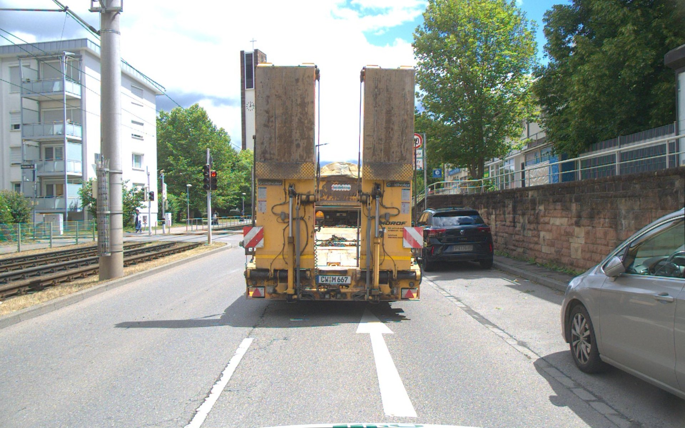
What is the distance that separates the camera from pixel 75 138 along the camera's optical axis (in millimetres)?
43484

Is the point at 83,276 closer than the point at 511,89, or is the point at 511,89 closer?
the point at 83,276

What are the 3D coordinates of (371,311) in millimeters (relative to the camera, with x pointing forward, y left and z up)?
(8837, -360, -1475)

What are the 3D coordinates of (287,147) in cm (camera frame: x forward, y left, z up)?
(808, 85, 85)

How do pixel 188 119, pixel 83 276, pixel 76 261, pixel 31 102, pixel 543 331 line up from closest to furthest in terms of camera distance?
pixel 543 331, pixel 83 276, pixel 76 261, pixel 31 102, pixel 188 119

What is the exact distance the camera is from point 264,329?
751 cm

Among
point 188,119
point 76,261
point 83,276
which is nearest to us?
point 83,276

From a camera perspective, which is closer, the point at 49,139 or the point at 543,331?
the point at 543,331

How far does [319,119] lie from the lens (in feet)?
27.1

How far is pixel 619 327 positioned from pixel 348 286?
456 cm

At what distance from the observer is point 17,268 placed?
56.9ft

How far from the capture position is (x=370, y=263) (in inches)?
319

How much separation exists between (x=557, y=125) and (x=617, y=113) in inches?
112

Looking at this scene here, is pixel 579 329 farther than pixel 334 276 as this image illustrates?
No

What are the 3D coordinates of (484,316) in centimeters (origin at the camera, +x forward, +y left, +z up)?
(828, -197, -146)

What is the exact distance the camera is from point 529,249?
14829mm

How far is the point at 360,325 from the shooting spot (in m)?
7.81

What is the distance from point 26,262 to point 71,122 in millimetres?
27192

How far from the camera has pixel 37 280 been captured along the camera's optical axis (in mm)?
14607

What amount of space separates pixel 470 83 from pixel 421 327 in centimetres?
1800

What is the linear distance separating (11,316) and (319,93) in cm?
510

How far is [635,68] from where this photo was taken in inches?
573

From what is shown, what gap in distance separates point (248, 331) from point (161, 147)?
61253 mm
